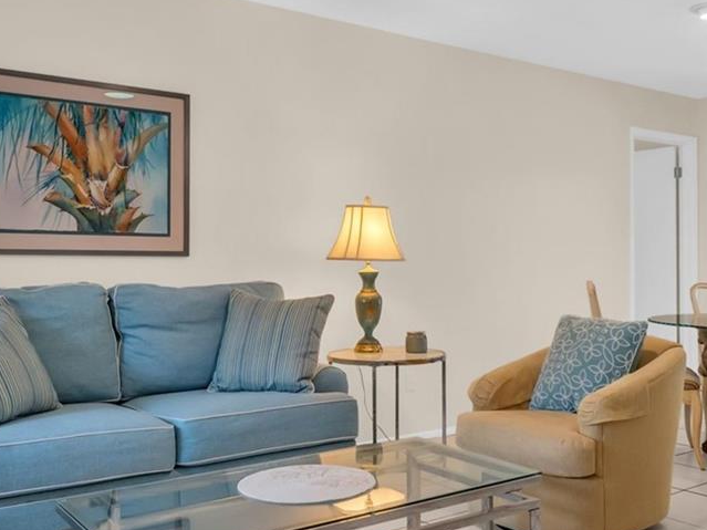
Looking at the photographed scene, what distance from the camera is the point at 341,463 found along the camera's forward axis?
2.74 meters

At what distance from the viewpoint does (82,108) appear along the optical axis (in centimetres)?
401

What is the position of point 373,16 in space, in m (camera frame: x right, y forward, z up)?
(0.12, 4.75, 1.40)

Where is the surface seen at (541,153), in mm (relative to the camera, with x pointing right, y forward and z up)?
(1328, 5858, 783)

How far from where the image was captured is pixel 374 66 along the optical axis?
16.5ft

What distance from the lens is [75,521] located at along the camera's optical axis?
219cm

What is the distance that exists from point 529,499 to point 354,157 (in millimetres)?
2726

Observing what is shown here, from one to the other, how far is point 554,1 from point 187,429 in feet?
9.49

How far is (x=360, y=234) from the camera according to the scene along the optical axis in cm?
443

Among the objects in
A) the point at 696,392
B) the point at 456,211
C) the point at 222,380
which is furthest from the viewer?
the point at 456,211

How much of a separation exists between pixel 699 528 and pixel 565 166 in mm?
3155

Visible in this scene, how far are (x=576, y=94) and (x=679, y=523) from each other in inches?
138

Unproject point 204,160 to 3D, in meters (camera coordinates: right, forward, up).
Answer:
(-0.75, 4.37, 0.53)

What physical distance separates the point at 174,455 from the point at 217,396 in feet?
1.51

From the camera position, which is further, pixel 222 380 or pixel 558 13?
pixel 558 13

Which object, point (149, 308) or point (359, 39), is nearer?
point (149, 308)

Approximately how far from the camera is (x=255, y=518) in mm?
2197

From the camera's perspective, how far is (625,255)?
635 centimetres

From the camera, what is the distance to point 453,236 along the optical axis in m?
5.36

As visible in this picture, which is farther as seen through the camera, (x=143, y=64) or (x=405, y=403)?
(x=405, y=403)

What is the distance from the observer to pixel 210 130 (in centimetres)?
439

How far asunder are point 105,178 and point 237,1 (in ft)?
3.89

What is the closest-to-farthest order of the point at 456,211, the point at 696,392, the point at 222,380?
the point at 222,380 < the point at 696,392 < the point at 456,211
